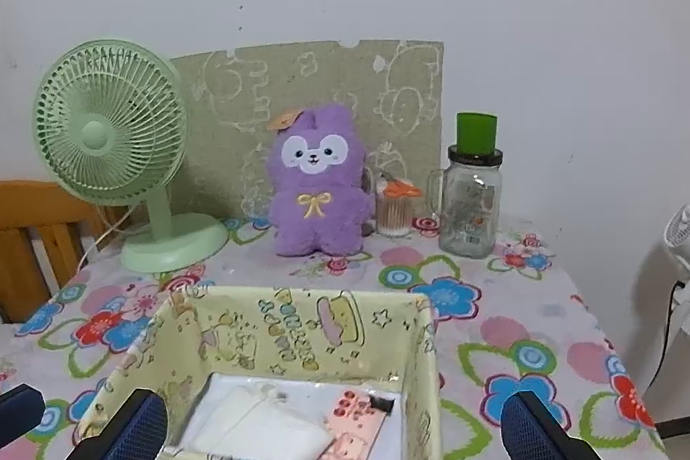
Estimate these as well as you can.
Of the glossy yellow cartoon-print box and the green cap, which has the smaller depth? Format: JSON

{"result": "glossy yellow cartoon-print box"}

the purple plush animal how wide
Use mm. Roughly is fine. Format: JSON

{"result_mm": 121}

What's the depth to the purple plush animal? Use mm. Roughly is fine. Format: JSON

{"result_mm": 534}

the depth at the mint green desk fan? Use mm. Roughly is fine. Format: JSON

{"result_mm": 393}

